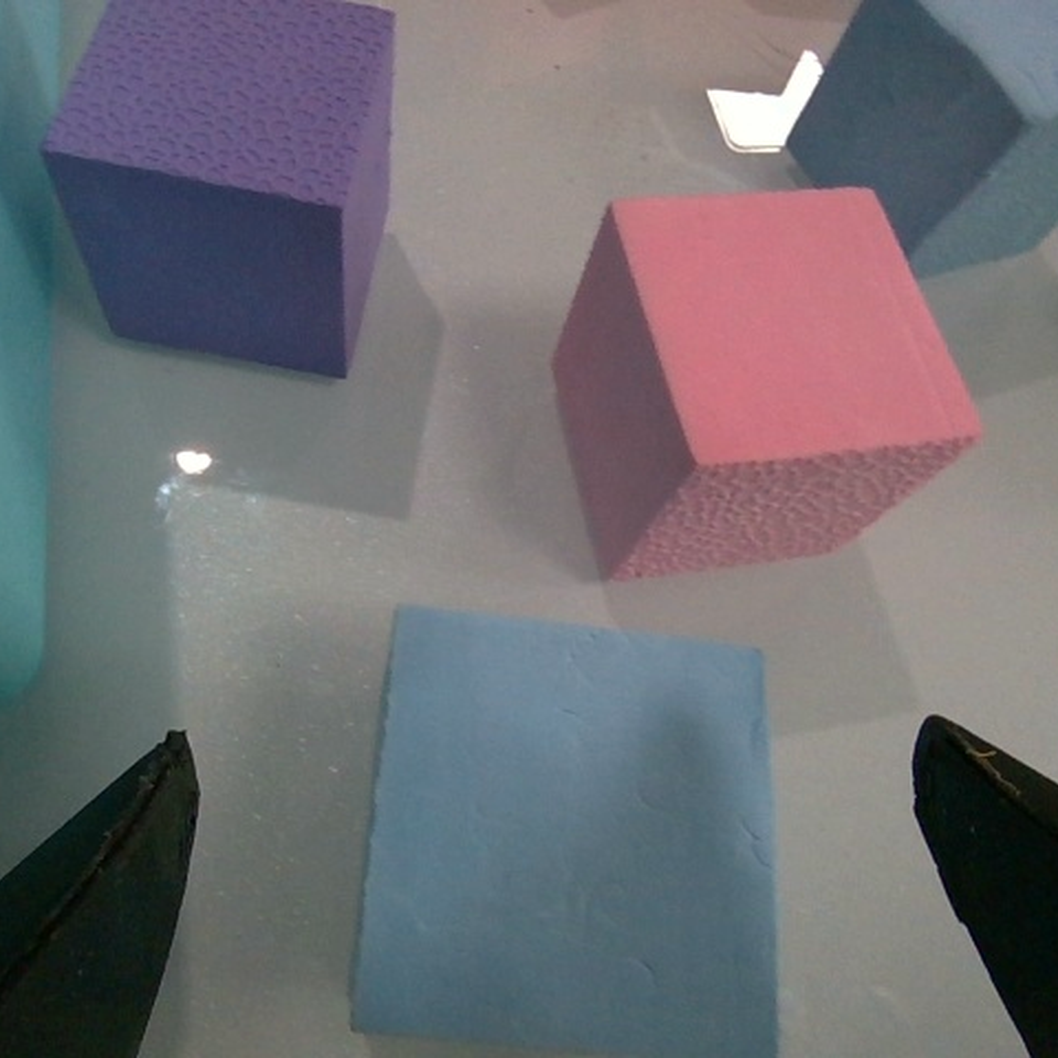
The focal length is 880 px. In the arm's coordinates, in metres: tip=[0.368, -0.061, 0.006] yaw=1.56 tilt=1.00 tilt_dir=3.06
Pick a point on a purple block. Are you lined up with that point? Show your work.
Purple block: at (219, 137)
Where the gripper would land if it went straight down: (484, 781)
Gap right in the picture ≈ -0.053 m
Gap up in the picture ≈ 0.118 m
Picture right, in the arm's axes = (cos(yaw), sin(yaw)) = (cos(1.56), sin(1.56)) = (0.011, 1.000)
Picture up, in the arm's axes = (-sin(yaw), cos(yaw)) = (-1.000, 0.011)
Move = gap right × picture right + gap up × picture up = -0.053 × (0.011, 1.000) + 0.118 × (-1.000, 0.011) = (-0.119, -0.052) m
Target = tip + move = (0.368, -0.061) + (-0.119, -0.052) = (0.249, -0.113) m
Distance to move = √((-0.119)² + (-0.052)²) = 0.130 m
Lined up (within 0.02 m)? 0.130 ≥ 0.02, so no
